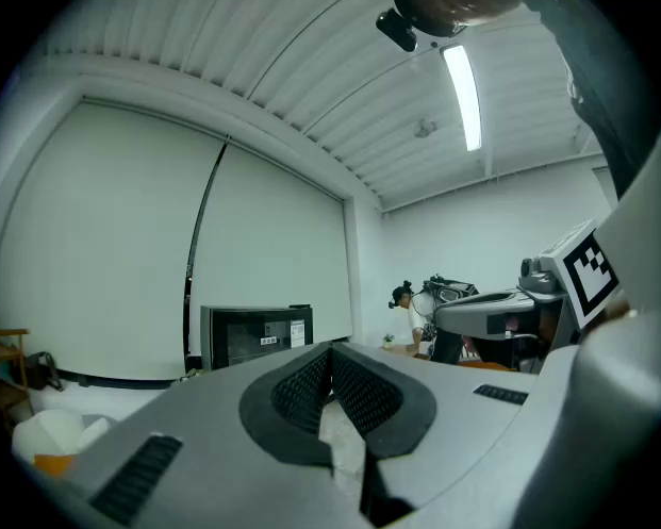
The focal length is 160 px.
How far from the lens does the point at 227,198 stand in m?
1.156

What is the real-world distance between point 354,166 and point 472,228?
2.027 meters

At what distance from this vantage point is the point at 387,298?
96.72 inches

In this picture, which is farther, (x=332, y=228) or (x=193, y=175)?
(x=332, y=228)

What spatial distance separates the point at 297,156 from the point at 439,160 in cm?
194.2

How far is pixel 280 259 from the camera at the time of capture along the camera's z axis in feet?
4.805

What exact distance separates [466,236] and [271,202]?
2744mm

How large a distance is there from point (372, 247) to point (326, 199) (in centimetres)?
96.7

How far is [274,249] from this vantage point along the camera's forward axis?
4.680 feet

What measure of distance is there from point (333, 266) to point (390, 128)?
1769 millimetres

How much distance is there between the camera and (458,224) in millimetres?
2138

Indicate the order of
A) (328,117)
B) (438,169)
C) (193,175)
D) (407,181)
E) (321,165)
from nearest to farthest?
1. (193,175)
2. (328,117)
3. (321,165)
4. (438,169)
5. (407,181)

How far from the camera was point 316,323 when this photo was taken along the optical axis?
1650 millimetres

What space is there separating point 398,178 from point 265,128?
2017mm

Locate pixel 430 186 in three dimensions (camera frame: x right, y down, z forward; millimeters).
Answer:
(1681, -1305, 2303)

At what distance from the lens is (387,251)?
2778mm

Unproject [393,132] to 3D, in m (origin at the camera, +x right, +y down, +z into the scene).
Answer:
(0.725, -1.518, 1.476)

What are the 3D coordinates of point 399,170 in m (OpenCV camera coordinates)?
(1.043, -1.411, 2.119)

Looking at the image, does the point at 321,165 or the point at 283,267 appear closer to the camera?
the point at 283,267

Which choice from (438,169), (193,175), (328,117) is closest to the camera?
(193,175)

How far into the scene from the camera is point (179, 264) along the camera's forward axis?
0.844 meters

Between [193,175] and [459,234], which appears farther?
[459,234]

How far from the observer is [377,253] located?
96.70 inches
